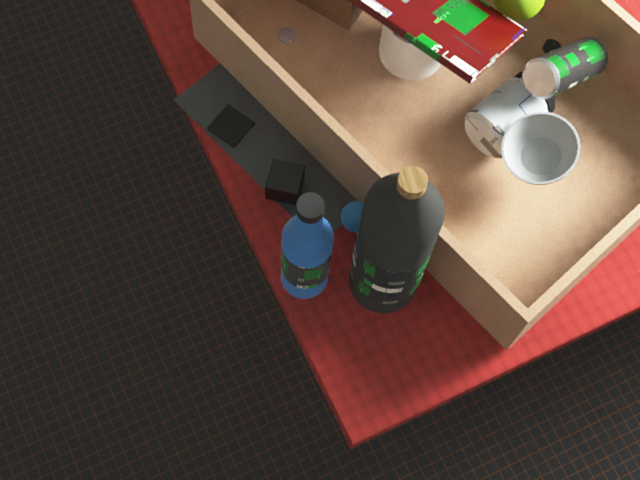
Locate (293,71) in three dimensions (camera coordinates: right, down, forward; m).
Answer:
(-0.036, -0.230, 1.475)

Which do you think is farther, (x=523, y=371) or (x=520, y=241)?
(x=523, y=371)

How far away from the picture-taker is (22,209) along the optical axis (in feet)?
6.91

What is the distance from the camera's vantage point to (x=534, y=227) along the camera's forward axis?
1.41 metres

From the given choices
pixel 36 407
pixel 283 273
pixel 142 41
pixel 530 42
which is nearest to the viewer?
pixel 283 273

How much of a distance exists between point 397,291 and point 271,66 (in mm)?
322

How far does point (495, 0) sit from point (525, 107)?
14.9 centimetres

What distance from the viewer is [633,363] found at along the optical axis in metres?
2.05

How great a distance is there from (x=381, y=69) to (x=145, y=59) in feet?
2.92

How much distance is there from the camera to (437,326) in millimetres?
1356

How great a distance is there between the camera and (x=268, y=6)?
4.957 feet

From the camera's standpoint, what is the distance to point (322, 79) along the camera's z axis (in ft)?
4.83

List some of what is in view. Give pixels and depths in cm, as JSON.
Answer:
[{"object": "block", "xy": [284, 182], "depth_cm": 137.3}, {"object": "ball", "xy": [352, 216], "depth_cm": 136.2}]

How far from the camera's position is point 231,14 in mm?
1495

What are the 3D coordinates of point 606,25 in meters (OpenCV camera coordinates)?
(0.378, -0.283, 1.425)

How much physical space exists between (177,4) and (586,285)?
67.6 centimetres

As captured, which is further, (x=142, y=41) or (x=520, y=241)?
(x=142, y=41)

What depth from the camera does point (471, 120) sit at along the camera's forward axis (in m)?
1.40
